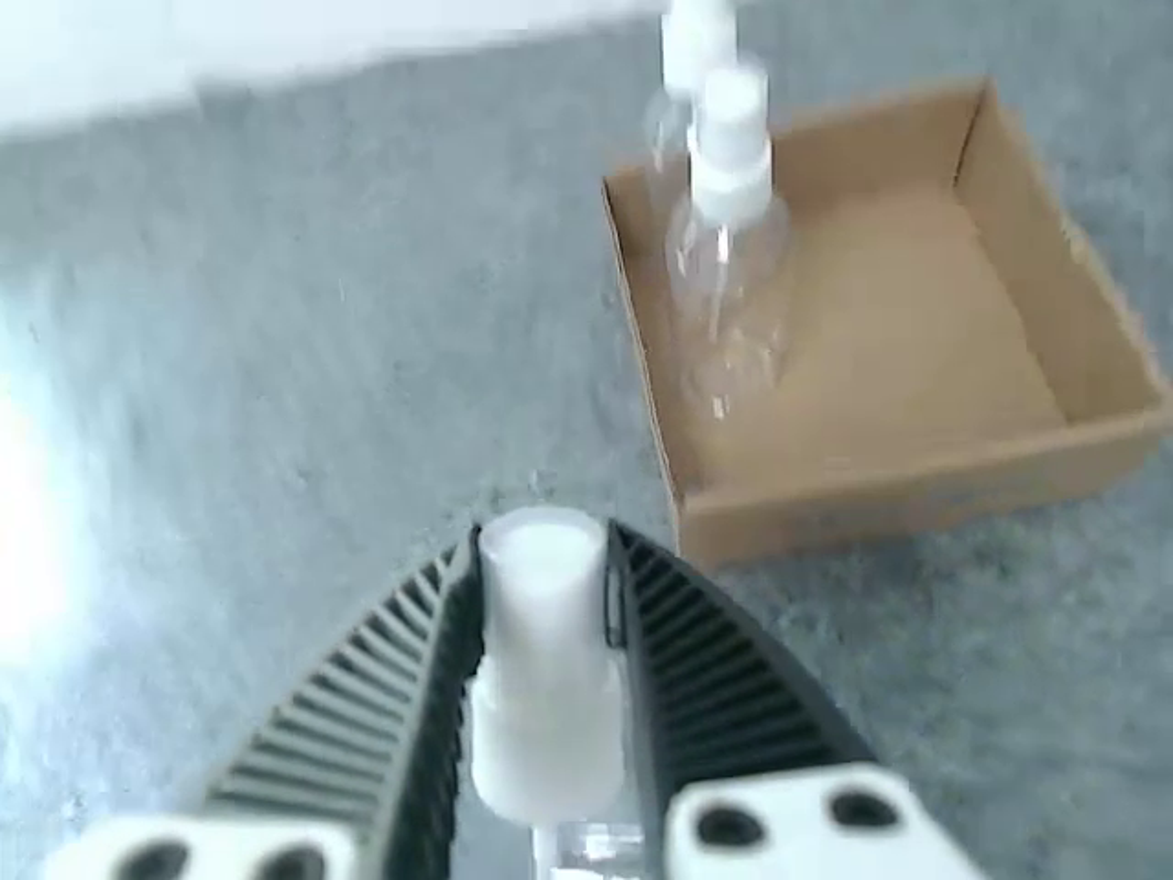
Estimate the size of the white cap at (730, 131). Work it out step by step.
Physical size ≈ 4.6 cm
Endpoints: (730, 66), (730, 224)
Apparent size = 224 - 66 = 158 px
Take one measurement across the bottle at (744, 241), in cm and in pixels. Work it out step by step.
Physical size ≈ 3.8 cm
Endpoints: (666, 241), (787, 241)
Apparent size = 787 - 666 = 121 px
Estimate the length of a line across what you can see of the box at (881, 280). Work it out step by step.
Physical size ≈ 16.3 cm
Endpoints: (844, 113), (937, 526)
Apparent size = √((937 - 844)² + (526 - 113)²) = 423 px
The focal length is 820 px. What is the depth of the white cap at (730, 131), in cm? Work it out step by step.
Depth = focal length × physical size / apparent size = 820 × 4.6 / 158 = 23.9 cm
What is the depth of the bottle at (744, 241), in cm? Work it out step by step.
Depth = focal length × physical size / apparent size = 820 × 3.8 / 121 = 25.8 cm
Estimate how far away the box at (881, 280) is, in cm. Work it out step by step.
Depth = focal length × physical size / apparent size = 820 × 16.3 / 423 = 31.6 cm
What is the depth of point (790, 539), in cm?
28.7
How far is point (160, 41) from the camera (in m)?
0.433
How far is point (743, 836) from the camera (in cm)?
7.5
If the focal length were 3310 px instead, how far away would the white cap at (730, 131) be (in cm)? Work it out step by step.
Depth = focal length × physical size / apparent size = 3310 × 4.6 / 158 = 96.4 cm
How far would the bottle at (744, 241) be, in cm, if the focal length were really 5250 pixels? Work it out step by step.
Depth = focal length × physical size / apparent size = 5250 × 3.8 / 121 = 164.9 cm
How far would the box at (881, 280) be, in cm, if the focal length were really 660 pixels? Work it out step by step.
Depth = focal length × physical size / apparent size = 660 × 16.3 / 423 = 25.4 cm
